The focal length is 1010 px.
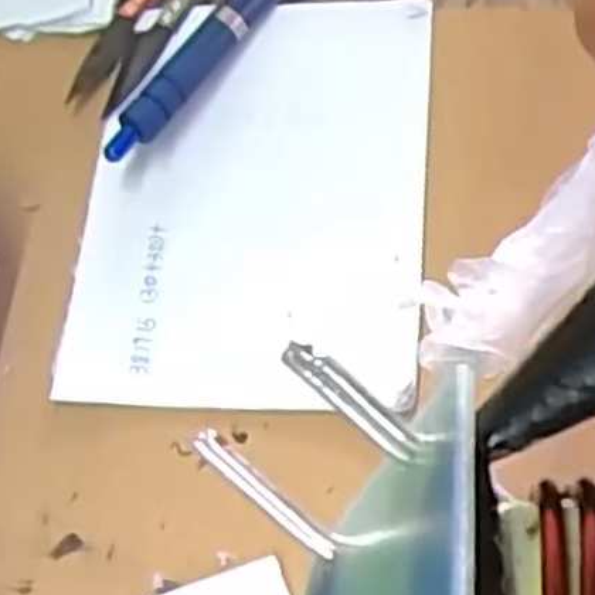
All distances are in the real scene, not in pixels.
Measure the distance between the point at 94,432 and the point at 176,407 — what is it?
0.86 inches

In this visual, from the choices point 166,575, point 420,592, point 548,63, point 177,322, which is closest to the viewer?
point 420,592

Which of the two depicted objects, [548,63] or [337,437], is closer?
[337,437]

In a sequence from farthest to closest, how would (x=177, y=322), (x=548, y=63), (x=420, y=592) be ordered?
(x=548, y=63), (x=177, y=322), (x=420, y=592)

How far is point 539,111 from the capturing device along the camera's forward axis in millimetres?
321

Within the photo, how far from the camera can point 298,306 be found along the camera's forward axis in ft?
0.883

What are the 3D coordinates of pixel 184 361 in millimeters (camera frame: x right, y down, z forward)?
(-30, 17, 269)

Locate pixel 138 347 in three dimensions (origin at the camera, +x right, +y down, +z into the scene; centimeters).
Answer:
(-4.2, 1.3, 27.3)

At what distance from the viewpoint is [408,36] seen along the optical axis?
0.296 meters

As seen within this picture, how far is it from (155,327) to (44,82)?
9.2 centimetres

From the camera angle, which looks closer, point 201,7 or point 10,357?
point 10,357

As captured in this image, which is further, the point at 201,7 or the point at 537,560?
the point at 201,7

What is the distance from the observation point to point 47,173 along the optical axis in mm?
301

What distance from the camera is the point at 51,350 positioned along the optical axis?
27.7 centimetres

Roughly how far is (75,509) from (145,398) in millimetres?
32

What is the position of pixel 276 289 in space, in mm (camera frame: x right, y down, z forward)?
(-5, -2, 273)

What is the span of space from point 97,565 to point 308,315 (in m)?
0.081

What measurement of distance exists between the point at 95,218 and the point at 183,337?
46 millimetres

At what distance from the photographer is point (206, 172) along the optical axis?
0.289m

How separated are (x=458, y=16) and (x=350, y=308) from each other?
0.330 feet

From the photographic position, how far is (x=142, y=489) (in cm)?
25.9

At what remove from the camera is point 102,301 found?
11.03 inches

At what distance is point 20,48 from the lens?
12.65 inches
